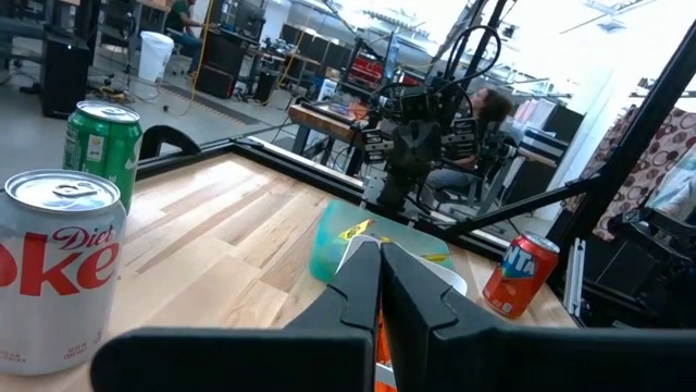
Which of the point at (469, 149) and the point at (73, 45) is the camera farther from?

the point at (73, 45)

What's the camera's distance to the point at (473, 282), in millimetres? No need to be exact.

around 600 mm

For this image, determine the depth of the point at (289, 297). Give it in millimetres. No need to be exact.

around 392 mm

